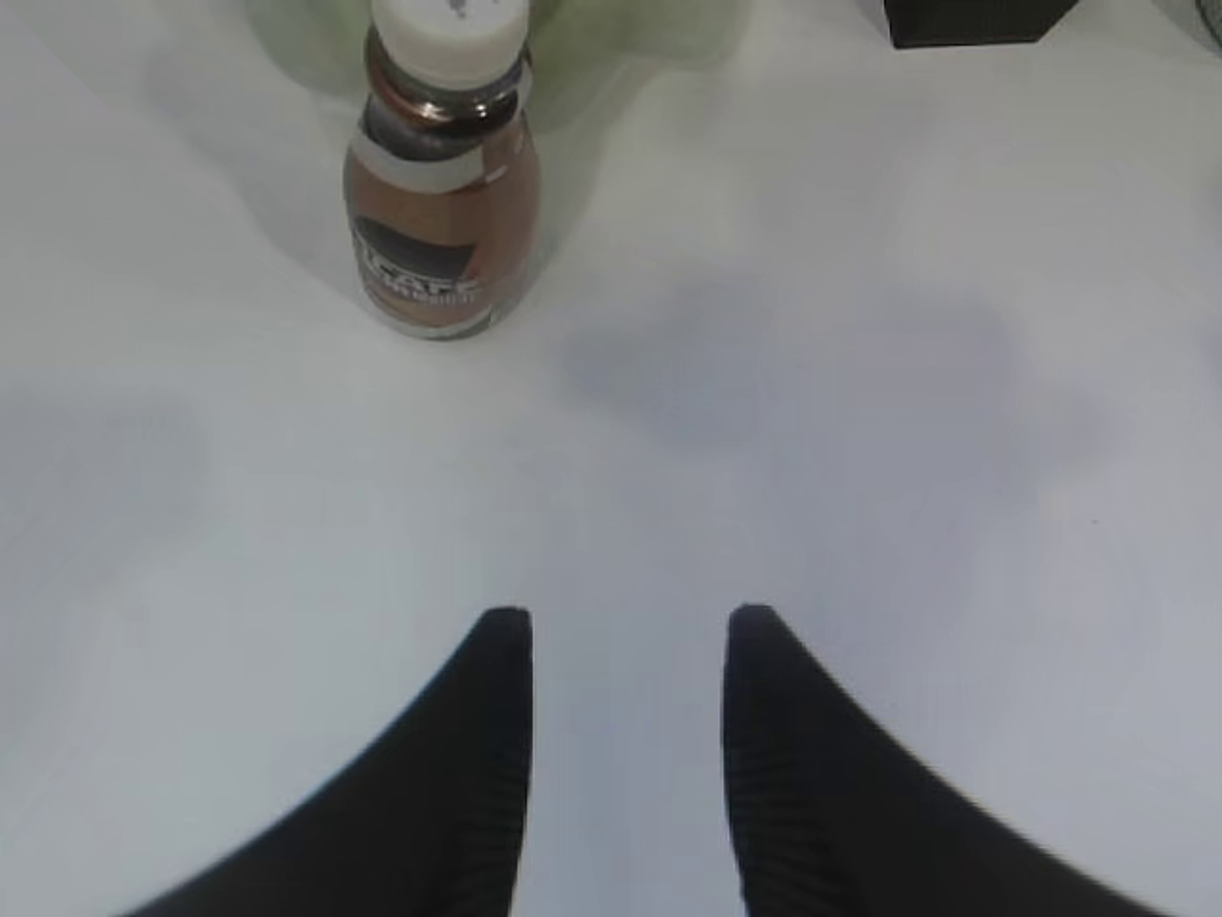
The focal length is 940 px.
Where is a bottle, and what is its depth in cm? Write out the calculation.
Location: (443, 182)
Opposite edges: (344, 170), (539, 170)
Size in pixels = 539 - 344 = 195 px
True size ≈ 5.3 cm
Distance from the camera = focal length * true size / size in pixels = 940 * 5.3 / 195 = 25.5 cm
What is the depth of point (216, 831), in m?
0.30
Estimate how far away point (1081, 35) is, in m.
0.43
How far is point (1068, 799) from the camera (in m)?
0.35
